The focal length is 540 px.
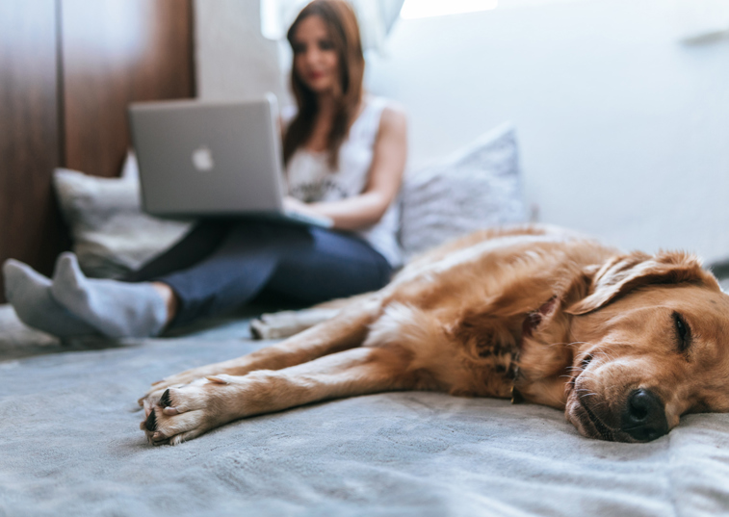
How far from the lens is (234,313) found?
2.49m

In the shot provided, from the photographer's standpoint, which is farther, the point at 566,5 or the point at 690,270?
the point at 566,5

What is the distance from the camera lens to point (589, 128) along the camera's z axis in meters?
2.66

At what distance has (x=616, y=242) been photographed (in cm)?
258

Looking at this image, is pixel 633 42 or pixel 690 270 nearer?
pixel 690 270

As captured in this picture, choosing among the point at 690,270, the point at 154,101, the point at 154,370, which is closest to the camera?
the point at 690,270

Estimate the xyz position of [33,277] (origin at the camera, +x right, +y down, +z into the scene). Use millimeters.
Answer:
(-945, 55, 1545)

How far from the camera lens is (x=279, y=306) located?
2502 mm

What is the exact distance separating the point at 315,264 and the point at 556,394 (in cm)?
116

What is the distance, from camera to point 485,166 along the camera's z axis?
2615 millimetres

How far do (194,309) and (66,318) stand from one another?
38 cm

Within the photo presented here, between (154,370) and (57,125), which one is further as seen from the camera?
(57,125)

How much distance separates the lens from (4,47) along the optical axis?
2438 millimetres

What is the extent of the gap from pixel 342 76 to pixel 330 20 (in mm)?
264

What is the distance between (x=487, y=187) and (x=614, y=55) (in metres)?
0.90

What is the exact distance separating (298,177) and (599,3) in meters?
1.71

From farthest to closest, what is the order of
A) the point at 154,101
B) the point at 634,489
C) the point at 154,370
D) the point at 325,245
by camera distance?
the point at 154,101 > the point at 325,245 > the point at 154,370 > the point at 634,489

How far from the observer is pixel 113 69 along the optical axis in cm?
309

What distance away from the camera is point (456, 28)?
9.70ft

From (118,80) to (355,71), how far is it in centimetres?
145

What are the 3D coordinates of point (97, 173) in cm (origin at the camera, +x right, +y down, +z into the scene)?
(-148, -47, 301)

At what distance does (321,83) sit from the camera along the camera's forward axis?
8.86 feet

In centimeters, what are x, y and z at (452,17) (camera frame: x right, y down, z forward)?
(48, -132, 296)
